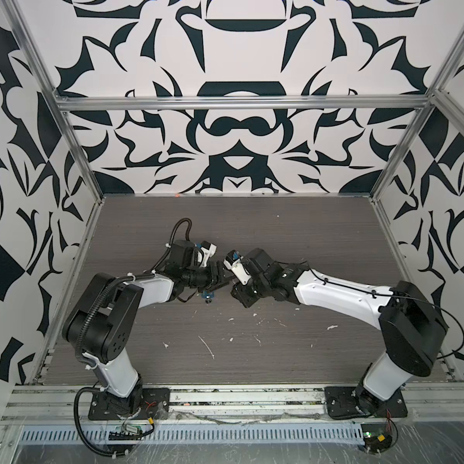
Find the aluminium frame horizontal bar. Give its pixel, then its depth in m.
(412, 101), 0.965 m
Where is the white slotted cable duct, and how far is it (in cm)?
(49, 435), 71.4 cm
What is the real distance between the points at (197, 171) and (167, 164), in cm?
12.2
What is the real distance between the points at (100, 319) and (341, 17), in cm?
93.1
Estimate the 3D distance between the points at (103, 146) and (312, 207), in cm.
87.2
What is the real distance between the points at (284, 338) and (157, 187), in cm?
77.7
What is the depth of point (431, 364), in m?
0.45
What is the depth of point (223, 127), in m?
1.04
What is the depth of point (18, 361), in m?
0.80
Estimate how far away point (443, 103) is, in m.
0.87
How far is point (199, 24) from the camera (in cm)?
79.2
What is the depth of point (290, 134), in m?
1.08
